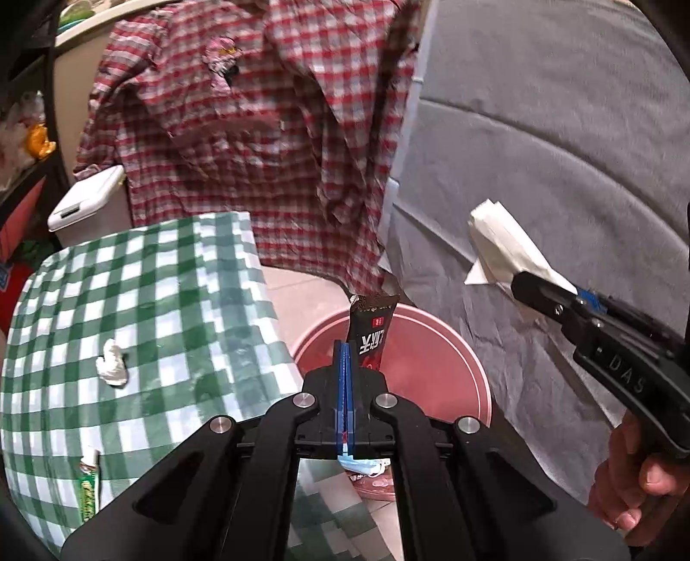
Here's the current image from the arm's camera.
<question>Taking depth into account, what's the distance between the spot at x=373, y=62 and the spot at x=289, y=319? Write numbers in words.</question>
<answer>Twenty-four inches.</answer>
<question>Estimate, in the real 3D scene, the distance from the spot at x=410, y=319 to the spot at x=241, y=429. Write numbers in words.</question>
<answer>Thirteen inches.</answer>
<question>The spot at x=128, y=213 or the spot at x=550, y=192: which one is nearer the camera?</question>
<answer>The spot at x=550, y=192.</answer>
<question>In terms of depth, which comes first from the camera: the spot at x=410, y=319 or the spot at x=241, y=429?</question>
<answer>The spot at x=241, y=429.</answer>
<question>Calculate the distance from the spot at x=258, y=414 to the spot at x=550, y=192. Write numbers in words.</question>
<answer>Fourteen inches.</answer>
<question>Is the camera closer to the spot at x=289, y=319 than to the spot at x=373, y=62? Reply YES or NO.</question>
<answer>NO.</answer>
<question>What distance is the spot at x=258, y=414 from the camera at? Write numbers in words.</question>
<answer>Eight inches.</answer>
